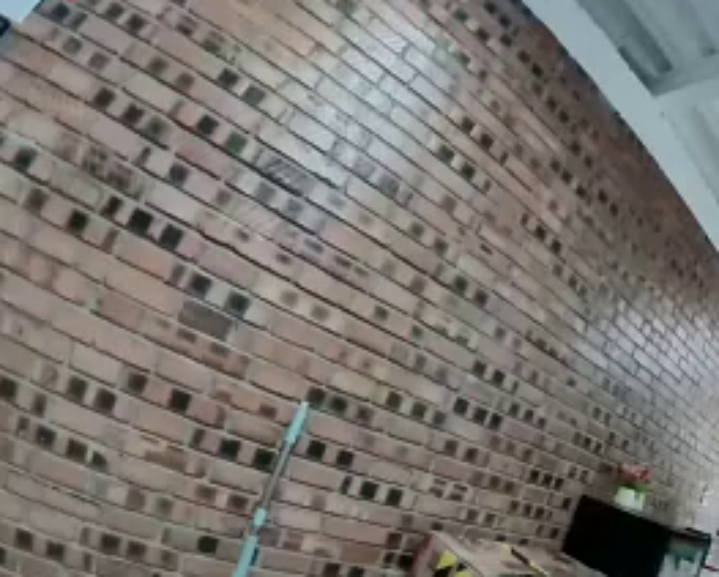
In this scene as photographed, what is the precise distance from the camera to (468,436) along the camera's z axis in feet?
3.693

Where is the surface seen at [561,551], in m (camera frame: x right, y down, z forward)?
(0.670, 0.946, 1.159)

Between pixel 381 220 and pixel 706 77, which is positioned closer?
pixel 381 220

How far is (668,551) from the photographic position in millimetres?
831

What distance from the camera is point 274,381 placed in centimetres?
99.0

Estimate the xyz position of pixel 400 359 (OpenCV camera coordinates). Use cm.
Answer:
(10.2, 18.4, 108.5)

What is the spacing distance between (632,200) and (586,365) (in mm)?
729

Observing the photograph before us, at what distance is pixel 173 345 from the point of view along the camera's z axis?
0.935 m

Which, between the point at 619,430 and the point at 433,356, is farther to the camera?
the point at 619,430

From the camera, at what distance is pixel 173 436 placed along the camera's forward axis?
35.93 inches

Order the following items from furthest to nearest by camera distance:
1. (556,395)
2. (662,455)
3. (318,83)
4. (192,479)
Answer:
1. (662,455)
2. (556,395)
3. (318,83)
4. (192,479)

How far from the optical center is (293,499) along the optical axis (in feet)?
3.178

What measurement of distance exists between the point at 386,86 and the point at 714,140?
1.833 metres

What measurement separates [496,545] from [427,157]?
3.791ft

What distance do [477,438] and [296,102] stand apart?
1029 millimetres

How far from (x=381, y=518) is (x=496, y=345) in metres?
0.599

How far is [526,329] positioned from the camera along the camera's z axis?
1217mm

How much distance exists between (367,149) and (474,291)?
48.2 cm

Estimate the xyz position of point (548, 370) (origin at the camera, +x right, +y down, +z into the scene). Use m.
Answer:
(0.604, 0.260, 1.231)

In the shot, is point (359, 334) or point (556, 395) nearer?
point (359, 334)

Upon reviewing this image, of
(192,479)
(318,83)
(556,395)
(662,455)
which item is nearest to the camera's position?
(192,479)

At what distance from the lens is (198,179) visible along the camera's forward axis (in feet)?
3.212

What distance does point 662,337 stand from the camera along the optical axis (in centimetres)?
145.1
